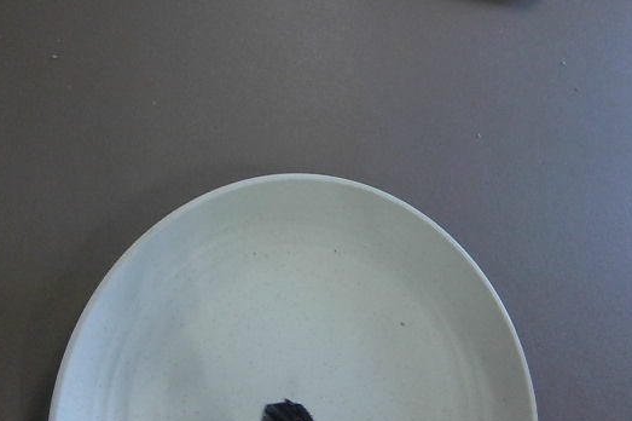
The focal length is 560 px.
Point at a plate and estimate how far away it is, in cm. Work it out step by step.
Position in the image: (307, 289)
Endpoints: (77, 324), (511, 324)
Size in the image = 511 - 77 = 434 px
Real size ~ 18.6 cm
Depth = focal length * real size / size in the image = 560 * 18.6 / 434 = 24.0 cm
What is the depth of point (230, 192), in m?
0.236
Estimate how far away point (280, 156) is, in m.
0.278
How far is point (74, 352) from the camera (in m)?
0.202
